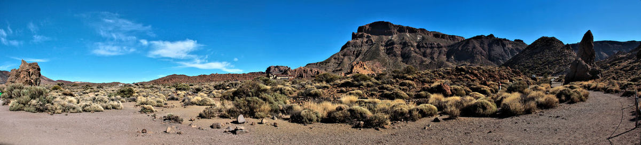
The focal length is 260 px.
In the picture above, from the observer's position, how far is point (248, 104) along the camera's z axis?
9812 millimetres

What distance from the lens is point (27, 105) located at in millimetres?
10039

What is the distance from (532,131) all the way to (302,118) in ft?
20.6

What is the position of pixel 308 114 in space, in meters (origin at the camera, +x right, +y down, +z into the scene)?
(-0.40, 1.41, 8.55)

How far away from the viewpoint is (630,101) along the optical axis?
10992mm

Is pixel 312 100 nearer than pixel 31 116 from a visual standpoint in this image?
No

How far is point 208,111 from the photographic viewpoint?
9469mm

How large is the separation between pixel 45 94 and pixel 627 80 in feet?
145

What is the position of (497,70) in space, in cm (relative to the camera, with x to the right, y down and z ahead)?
(2141, -19, 3094)

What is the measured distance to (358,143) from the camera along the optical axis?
19.5ft

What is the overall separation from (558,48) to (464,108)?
79644mm

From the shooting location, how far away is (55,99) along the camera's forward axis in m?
12.3

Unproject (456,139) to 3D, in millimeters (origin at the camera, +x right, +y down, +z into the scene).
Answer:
(3253, 1598, 6125)

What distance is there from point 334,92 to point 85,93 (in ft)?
73.9

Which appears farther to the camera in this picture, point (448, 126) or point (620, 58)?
point (620, 58)

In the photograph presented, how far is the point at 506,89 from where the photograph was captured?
19047 millimetres

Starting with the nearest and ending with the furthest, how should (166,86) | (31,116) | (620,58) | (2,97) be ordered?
1. (31,116)
2. (2,97)
3. (166,86)
4. (620,58)

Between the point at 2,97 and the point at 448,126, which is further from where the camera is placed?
the point at 2,97

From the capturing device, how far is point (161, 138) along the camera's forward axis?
5.97 metres

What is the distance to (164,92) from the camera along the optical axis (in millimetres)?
23141

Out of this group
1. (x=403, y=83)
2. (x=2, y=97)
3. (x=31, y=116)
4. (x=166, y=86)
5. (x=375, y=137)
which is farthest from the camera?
(x=166, y=86)

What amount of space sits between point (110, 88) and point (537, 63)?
284 feet

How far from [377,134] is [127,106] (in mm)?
12759
